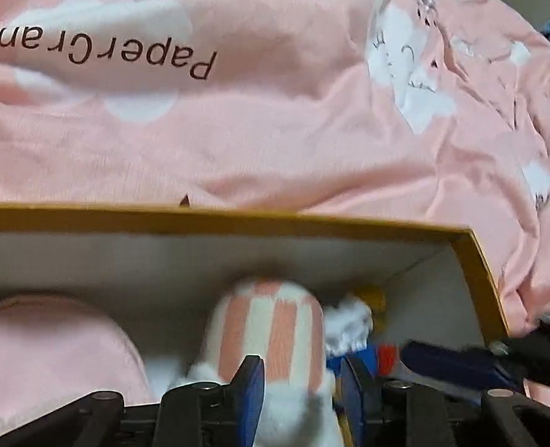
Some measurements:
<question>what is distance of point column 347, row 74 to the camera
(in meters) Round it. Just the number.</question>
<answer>0.32</answer>
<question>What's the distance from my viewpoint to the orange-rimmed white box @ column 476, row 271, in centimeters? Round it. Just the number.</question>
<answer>19</answer>
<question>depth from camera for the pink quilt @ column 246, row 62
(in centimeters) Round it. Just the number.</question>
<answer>28</answer>
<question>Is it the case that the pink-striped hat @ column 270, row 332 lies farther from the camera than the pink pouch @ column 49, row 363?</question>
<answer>Yes</answer>
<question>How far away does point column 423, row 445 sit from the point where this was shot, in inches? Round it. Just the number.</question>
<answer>3</answer>
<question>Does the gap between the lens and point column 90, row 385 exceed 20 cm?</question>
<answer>No</answer>
